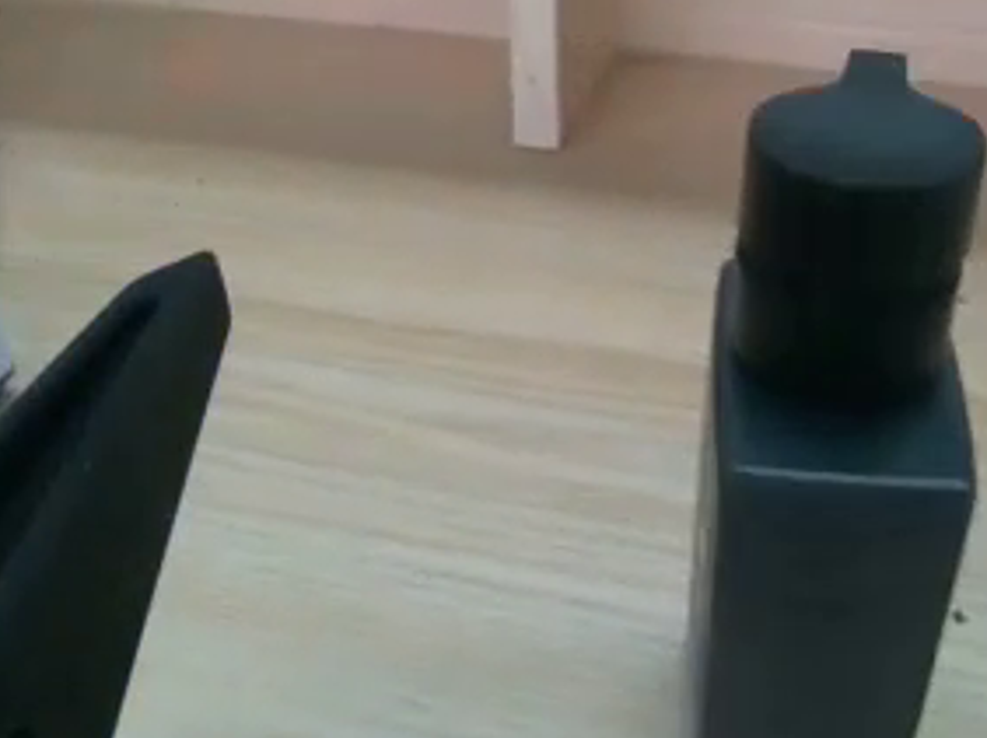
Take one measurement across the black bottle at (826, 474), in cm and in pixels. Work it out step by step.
True size ≈ 3.4 cm
Edge pixels: (705, 466), (974, 485)
Apparent size = √((974 - 705)² + (485 - 466)²) = 270 px
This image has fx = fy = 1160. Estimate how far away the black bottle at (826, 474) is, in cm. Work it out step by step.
Distance = focal length · true size / apparent size = 1160 · 3.4 / 270 = 14.6 cm
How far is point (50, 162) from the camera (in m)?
0.46
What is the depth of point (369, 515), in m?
0.30
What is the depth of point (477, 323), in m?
0.36
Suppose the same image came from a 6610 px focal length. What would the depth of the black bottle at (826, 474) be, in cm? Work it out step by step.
Distance = focal length · true size / apparent size = 6610 · 3.4 / 270 = 83.2 cm
